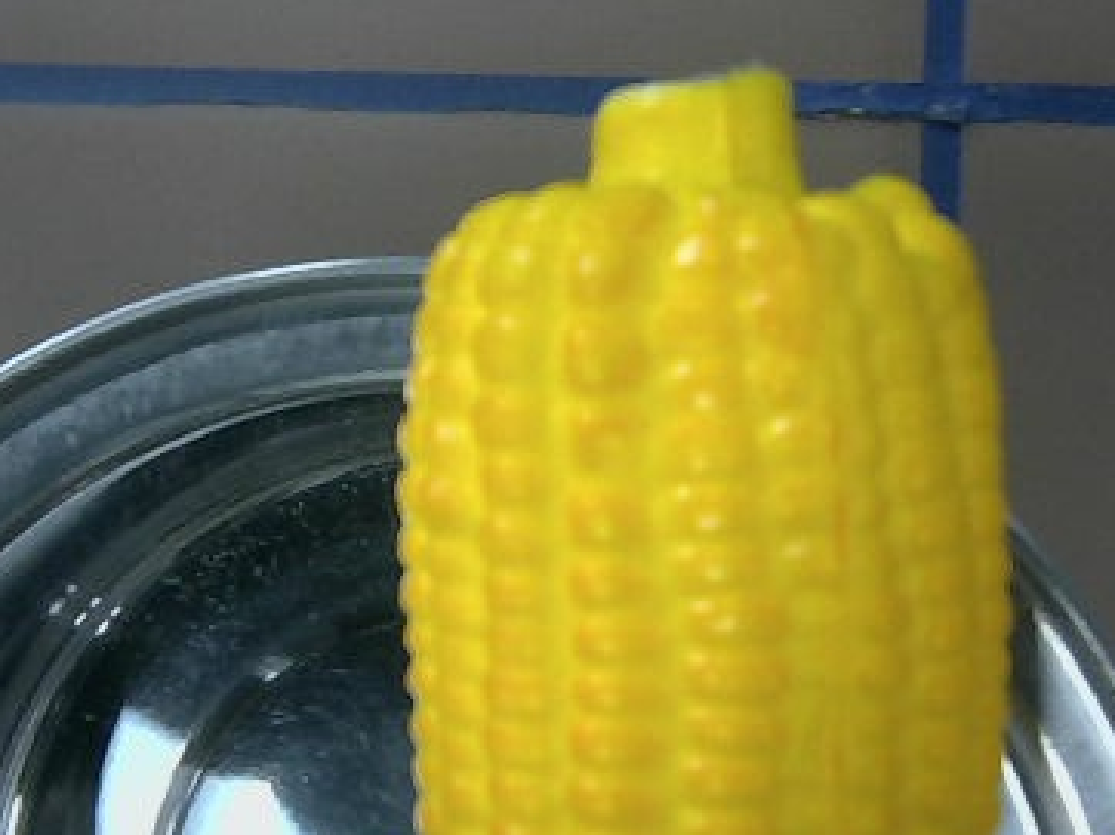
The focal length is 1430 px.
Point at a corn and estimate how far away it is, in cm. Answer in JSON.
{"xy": [706, 556], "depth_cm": 11.3}
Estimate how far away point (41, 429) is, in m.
0.219
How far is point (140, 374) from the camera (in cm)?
21.9
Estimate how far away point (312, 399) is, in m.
0.231
